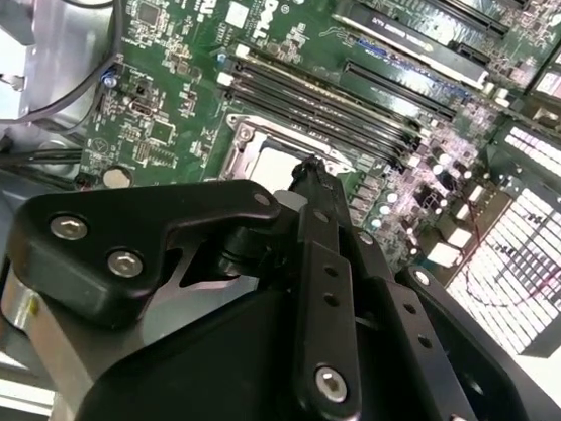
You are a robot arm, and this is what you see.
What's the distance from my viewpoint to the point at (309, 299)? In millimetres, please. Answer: 82 millimetres.
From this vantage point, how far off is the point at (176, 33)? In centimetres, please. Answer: 26.8 centimetres.
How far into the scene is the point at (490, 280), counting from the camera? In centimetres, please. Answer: 28.3 centimetres.
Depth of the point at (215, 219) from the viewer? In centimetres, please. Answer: 10.0 centimetres.
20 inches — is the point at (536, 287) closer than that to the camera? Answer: Yes.
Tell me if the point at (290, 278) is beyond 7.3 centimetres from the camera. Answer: Yes.
